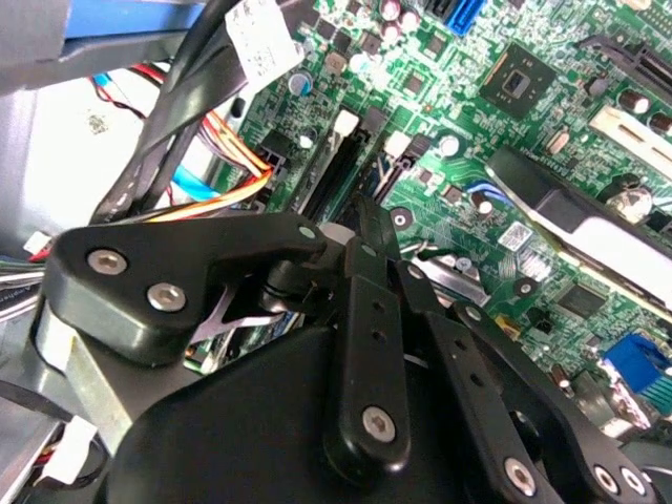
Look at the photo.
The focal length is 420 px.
Q: Estimate how far the white plate at pixel (639, 131) lies from pixel (217, 131) in the physical scene. In centimetres, please.
A: 15.3
Q: Estimate how far pixel (377, 46) lies from pixel (113, 32) in the physical scene. In centimetres, please.
A: 9.9
Q: Estimate how far pixel (68, 194) lies from pixel (159, 84) in the physical scene. In centimetres, please.
A: 12.7
Q: Estimate how far pixel (601, 193) lies from pixel (618, 270) in the physical scene. In centimetres, please.
A: 7.6
